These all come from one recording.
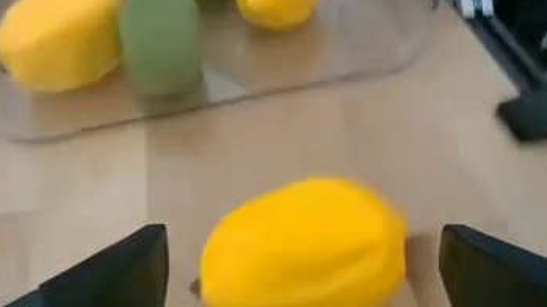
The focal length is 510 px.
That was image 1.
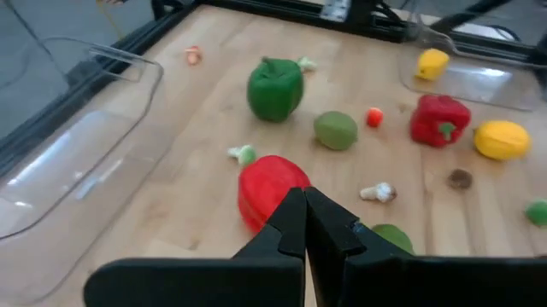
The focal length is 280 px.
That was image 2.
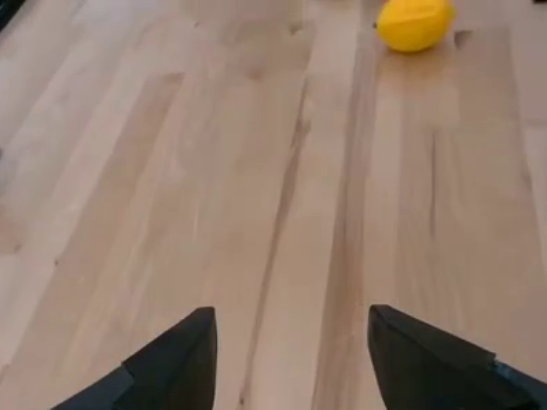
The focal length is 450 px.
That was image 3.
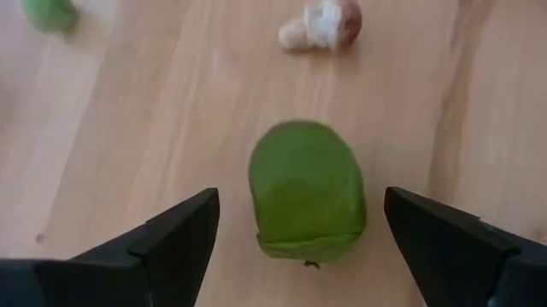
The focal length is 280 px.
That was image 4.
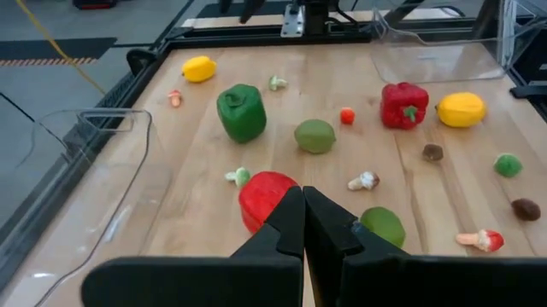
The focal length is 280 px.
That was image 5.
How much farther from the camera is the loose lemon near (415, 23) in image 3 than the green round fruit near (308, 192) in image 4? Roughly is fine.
32 cm
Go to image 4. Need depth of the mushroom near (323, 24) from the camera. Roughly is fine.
12 cm
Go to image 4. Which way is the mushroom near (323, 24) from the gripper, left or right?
Right
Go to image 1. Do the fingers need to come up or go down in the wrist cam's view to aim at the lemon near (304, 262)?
Down
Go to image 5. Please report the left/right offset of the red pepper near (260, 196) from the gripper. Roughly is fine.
Left 3 cm
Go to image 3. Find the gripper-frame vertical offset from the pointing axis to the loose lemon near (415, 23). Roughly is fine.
Up 11 cm
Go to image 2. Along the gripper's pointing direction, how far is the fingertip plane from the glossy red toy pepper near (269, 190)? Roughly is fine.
14 cm
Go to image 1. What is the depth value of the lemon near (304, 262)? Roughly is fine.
15 cm
